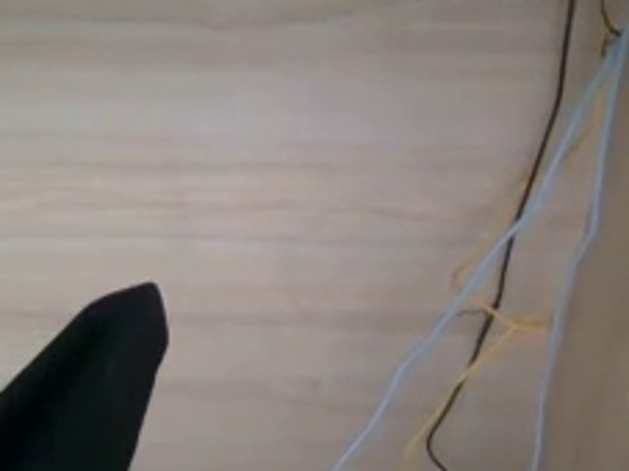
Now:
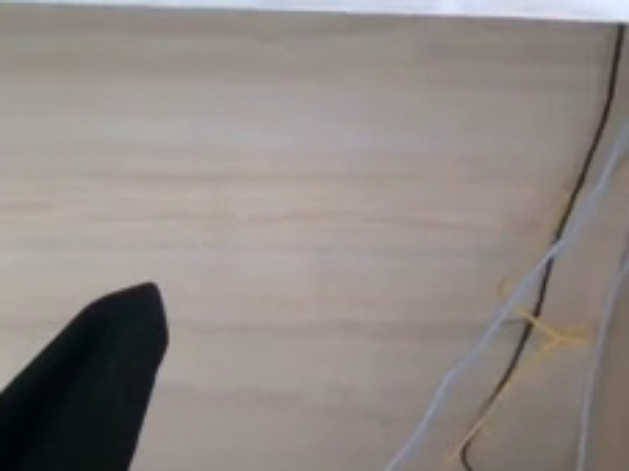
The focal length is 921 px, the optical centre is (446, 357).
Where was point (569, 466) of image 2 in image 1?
[528, 457]
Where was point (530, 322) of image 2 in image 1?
[490, 314]
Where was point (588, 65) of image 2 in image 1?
[537, 52]
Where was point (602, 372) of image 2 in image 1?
[562, 363]
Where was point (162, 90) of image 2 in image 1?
[115, 78]
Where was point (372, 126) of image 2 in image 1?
[325, 115]
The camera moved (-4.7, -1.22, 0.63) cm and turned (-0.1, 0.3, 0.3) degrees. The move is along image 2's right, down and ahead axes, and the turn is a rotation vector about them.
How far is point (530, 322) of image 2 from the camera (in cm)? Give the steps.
Match in image 1: (490, 314)
Lens distortion: small
With the camera's turn undone = (490, 314) rotated by (0.1, -0.3, -0.3) degrees = (485, 312)
Shift in x = 485 − 530 = -45 px
Pixels from centre = 485 − 446 = 39 px
Depth = (focal length × move right − pixels from centre × move ahead) ÷ shift = (921 × (-4.7) − 39 × 0.63) ÷ (-45) = (-4328.7 − 24.57) ÷ (-45) = -4353.27 ÷ (-45) = 96.7 cm
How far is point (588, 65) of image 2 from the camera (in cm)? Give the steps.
Match in image 1: (537, 52)
Lens distortion: small
With the camera's turn undone = (537, 52) rotated by (0.1, -0.3, -0.3) degrees = (531, 50)
Shift in x = 531 − 588 = -57 px
Pixels from centre = 531 − 446 = 85 px
Depth = (focal length × move right − pixels from centre × move ahead) ÷ shift = (921 × (-4.7) − 85 × 0.63) ÷ (-57) = (-4328.7 − 53.55) ÷ (-57) = -4382.25 ÷ (-57) = 76.9 cm
